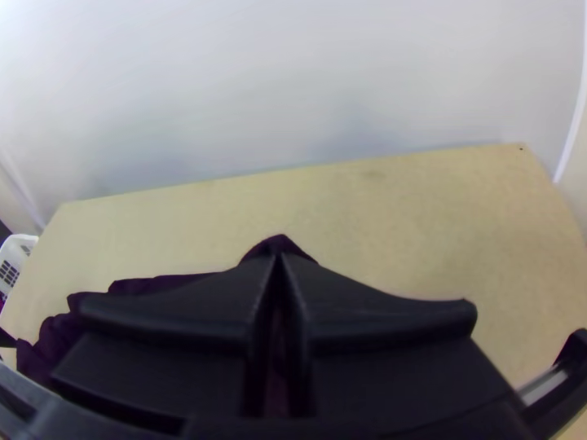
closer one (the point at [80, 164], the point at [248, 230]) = point at [248, 230]
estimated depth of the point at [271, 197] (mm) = 449
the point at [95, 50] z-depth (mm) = 381
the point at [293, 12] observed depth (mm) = 346
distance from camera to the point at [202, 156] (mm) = 582
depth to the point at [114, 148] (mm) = 583
